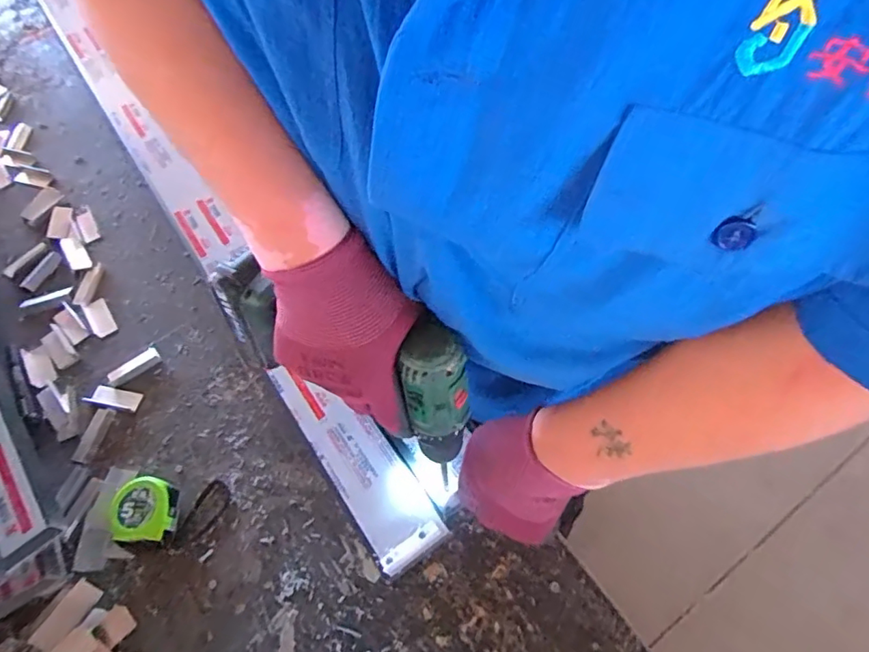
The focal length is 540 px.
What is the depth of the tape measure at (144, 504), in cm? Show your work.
Edges: (108, 511), (178, 511)
Real span ≈ 7.7 cm
Span in pixels = 178 - 108 = 70 px
Depth = focal length × real span / span in pixels = 540 × 7.7 / 70 = 59.4 cm
